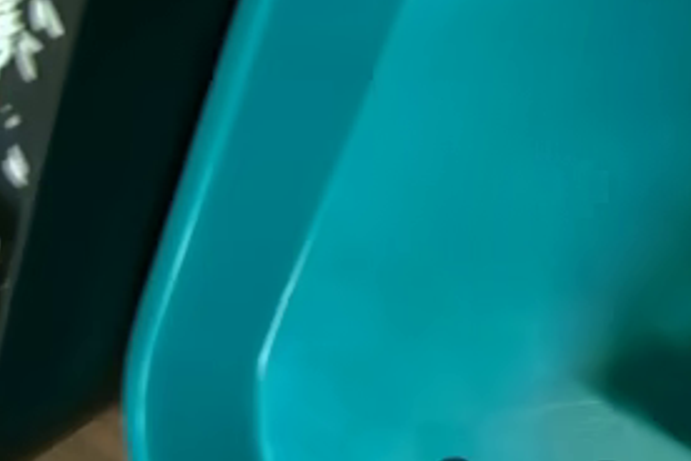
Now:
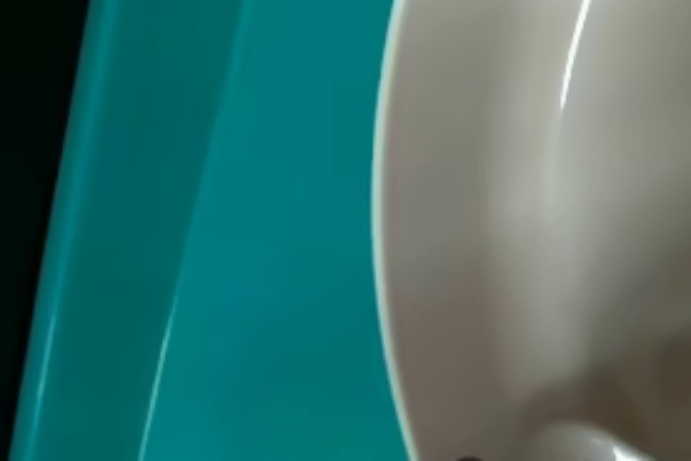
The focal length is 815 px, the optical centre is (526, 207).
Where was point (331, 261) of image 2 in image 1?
[544, 128]
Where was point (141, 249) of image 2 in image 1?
[319, 91]
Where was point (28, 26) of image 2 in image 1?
out of view
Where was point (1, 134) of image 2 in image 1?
out of view
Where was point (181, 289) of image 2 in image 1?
[352, 144]
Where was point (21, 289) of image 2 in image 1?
[185, 116]
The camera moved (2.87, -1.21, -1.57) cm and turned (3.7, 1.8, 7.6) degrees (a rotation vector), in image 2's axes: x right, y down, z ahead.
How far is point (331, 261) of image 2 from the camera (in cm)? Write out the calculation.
In image 1: (544, 128)
Lens distortion: small
Without the rotation = (544, 128) rotated by (-3.7, -1.8, -7.6) degrees = (511, 181)
Shift in x = 511 - 331 = 180 px
Pixels from centre = 511 - 526 = -15 px
Depth = (focal length * move right - pixels from centre * move ahead) / shift = (815 * 2.87 - (-15) * (-1.57)) / 180 = (2339.05 - 23.55) / 180 = 2315.5 / 180 = 12.9 cm
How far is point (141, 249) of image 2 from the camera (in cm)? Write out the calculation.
In image 1: (319, 91)
Lens distortion: small
Without the rotation = (319, 91) rotated by (-3.7, -1.8, -7.6) degrees = (283, 173)
Shift in x = 283 - 141 = 142 px
Pixels from centre = 283 - 526 = -243 px
Depth = (focal length * move right - pixels from centre * move ahead) / shift = (815 * 2.87 - (-243) * (-1.57)) / 142 = (2339.05 - 381.51) / 142 = 1957.54 / 142 = 13.8 cm
